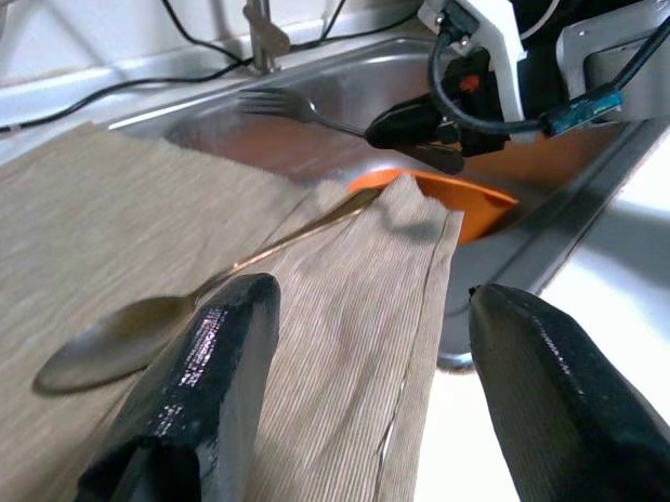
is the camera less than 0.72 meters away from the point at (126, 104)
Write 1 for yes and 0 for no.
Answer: 1
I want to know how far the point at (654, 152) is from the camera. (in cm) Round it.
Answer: 36
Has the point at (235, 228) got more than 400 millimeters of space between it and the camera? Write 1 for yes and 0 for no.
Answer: 0
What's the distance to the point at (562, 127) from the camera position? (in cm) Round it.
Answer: 23
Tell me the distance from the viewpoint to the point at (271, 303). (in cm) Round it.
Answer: 10
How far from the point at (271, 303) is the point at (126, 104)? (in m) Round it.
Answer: 0.46
